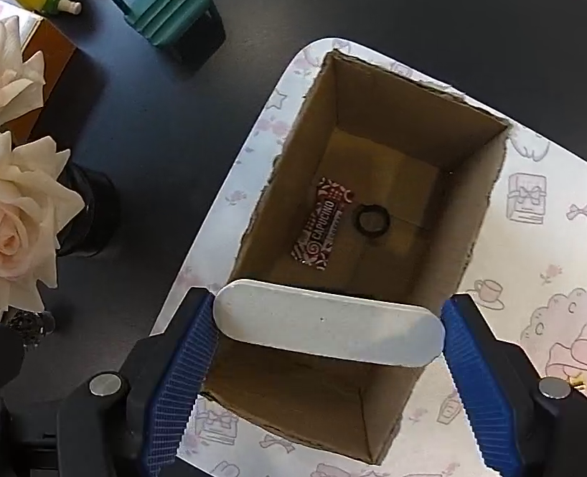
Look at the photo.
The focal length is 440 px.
Measured in 3D, the distance from the point at 555,53 to the point at 245,427 is 0.430 m.
Measured in 3D, the distance from the point at 210,234 to the point at 486,17 is 0.311 m.
Measured in 3D, the distance from the point at 46,389 to the point at 459,138 is 0.423 m.
The distance between the lens and the point at 586,64 is 0.320 m.
The distance from the camera to the point at 245,427 comes out to 0.341 m.
The point at 210,234 appears at a camera distance of 0.351 m.
